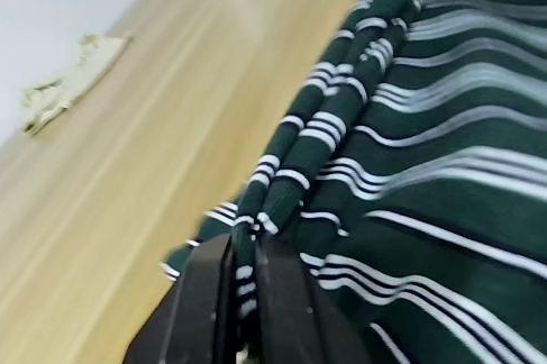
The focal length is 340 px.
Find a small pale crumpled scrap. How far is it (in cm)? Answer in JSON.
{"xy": [74, 79], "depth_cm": 58.3}
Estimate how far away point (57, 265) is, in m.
0.259
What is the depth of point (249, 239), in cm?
10.7
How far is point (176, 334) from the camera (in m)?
0.061
